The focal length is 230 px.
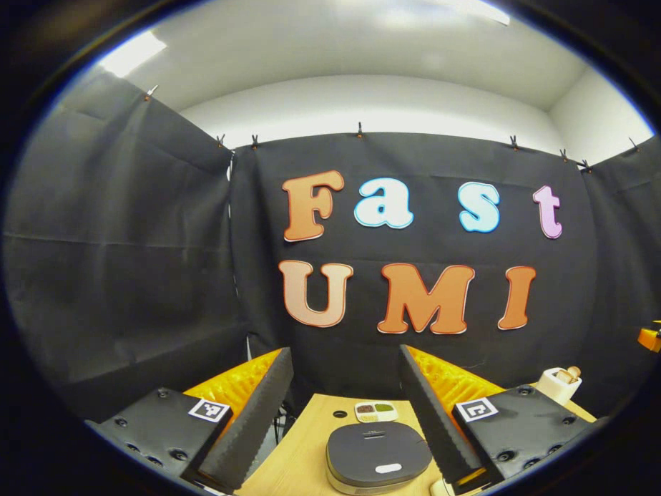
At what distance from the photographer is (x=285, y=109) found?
1.054 m

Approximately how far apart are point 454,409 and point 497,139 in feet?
4.417

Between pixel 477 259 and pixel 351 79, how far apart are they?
1319 mm

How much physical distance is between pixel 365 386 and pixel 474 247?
80.4cm

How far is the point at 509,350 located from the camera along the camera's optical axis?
66.5 centimetres

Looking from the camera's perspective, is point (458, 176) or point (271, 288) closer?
point (458, 176)

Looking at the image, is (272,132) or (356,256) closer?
(356,256)

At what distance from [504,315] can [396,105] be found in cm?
125.0

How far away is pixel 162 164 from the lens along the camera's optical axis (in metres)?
0.588

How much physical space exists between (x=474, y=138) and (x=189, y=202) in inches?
50.83

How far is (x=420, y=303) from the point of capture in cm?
78.9

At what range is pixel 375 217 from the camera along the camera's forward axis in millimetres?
880

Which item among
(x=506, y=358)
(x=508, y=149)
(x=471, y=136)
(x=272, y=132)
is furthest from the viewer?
(x=272, y=132)

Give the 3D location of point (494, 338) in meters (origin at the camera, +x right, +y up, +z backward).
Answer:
(0.673, -0.421, -0.697)

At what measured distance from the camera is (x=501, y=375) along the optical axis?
65.2 cm

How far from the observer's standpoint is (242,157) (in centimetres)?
105.1

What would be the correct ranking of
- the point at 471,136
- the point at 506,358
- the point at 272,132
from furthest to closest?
the point at 272,132
the point at 471,136
the point at 506,358

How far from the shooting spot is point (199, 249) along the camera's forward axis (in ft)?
2.604

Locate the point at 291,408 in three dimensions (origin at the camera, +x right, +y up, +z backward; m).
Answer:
(-0.234, -1.013, -0.973)

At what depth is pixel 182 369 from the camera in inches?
21.47

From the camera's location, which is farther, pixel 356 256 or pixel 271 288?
pixel 271 288

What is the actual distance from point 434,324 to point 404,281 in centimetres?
23.1

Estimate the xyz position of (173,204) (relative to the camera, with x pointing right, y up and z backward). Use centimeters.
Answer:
(-56.1, 17.9, -66.5)
